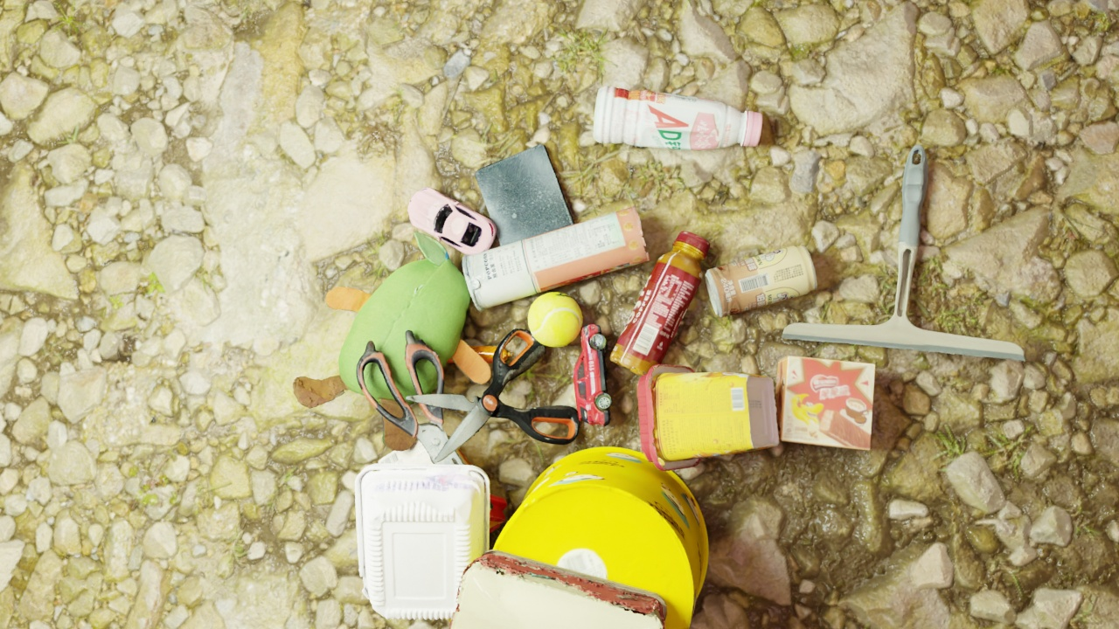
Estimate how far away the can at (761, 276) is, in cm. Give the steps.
Edge pixels: (708, 295), (814, 266)
Real size parallel to the image plane ~ 12.6 cm
Apparent size = sqrt((814 - 708)**2 + (295 - 266)**2) = 110 px
Focal length ~ 800 px
Depth = focal length * real size / apparent size = 800 * 12.6 / 110 = 91.6 cm
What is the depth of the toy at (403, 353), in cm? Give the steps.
Edge pixels: (304, 406), (461, 271)
Real size parallel to the image plane ~ 24.3 cm
Apparent size = sqrt((461 - 304)**2 + (406 - 271)**2) = 207 px
Depth = focal length * real size / apparent size = 800 * 24.3 / 207 = 93.9 cm
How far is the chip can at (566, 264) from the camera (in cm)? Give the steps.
Edge pixels: (466, 285), (642, 233)
Real size parallel to the image plane ~ 21.9 cm
Apparent size = sqrt((642 - 466)**2 + (285 - 233)**2) = 184 px
Depth = focal length * real size / apparent size = 800 * 21.9 / 184 = 95.2 cm
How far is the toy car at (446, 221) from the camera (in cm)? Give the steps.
Edge pixels: (410, 200), (492, 244)
Real size parallel to the image plane ~ 11.6 cm
Apparent size = sqrt((492 - 410)**2 + (244 - 200)**2) = 93 px
Depth = focal length * real size / apparent size = 800 * 11.6 / 93 = 99.8 cm
